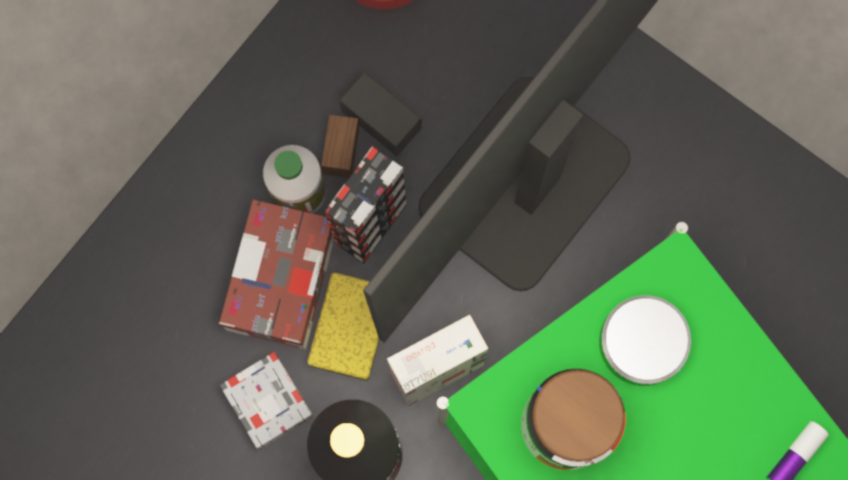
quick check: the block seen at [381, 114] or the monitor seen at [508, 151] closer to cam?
monitor

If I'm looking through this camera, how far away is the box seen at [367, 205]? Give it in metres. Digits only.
1.47

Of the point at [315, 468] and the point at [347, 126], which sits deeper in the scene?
point at [347, 126]

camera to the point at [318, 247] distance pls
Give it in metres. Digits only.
1.59

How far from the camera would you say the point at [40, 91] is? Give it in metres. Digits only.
2.67

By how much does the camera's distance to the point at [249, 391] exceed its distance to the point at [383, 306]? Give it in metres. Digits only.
0.31

